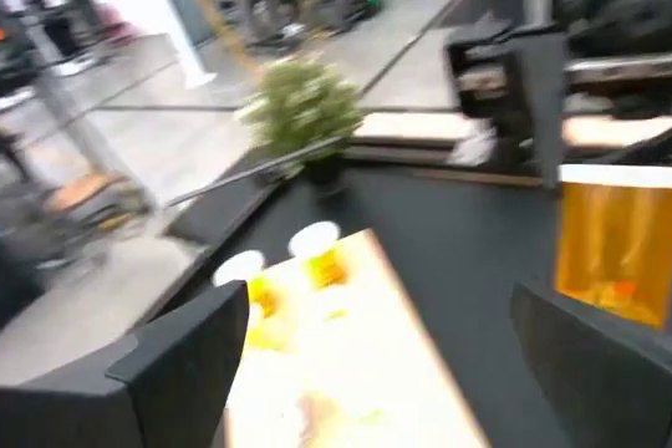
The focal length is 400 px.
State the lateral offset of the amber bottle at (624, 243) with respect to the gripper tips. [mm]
Estimate: 93 mm to the right.
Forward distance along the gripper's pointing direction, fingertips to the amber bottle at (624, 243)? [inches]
Approximately 1.7 in.
